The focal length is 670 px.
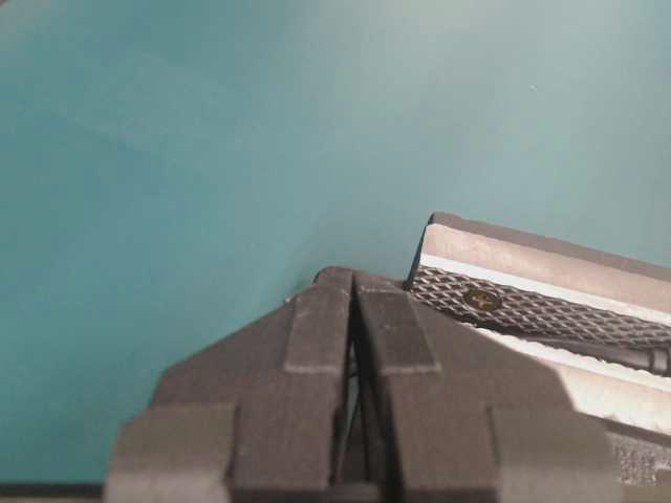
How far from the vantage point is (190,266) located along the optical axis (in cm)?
25.0

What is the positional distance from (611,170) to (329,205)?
134 mm

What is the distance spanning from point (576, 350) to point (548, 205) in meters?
0.19

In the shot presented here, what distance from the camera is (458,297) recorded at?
0.13m

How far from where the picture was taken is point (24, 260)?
0.843 ft

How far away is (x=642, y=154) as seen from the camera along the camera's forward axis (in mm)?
312

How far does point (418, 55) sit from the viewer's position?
1.089ft

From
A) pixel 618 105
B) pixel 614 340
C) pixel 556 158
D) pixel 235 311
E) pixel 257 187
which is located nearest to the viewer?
pixel 614 340

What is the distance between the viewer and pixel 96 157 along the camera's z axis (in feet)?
0.92

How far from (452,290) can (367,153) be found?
17.1cm

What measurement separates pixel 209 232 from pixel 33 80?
0.12 m

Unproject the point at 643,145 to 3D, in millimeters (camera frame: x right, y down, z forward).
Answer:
(152, -49, 316)

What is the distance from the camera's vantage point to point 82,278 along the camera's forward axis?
254mm

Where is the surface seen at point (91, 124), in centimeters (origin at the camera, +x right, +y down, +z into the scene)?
(-10.0, -5.3, 28.8)

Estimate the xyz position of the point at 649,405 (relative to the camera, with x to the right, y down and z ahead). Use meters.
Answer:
(0.044, 0.021, 0.090)

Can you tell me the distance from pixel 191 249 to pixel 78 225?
0.05 metres

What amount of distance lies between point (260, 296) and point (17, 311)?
0.301 ft

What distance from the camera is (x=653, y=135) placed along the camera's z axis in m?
0.32

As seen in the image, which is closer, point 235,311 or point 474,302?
point 474,302

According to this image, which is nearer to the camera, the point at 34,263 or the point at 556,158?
the point at 34,263

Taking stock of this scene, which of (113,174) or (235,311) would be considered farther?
(113,174)

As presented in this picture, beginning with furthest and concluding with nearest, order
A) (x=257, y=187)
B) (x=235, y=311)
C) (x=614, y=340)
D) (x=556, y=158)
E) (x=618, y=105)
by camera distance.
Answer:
(x=618, y=105)
(x=556, y=158)
(x=257, y=187)
(x=235, y=311)
(x=614, y=340)

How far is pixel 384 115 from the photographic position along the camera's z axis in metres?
0.31
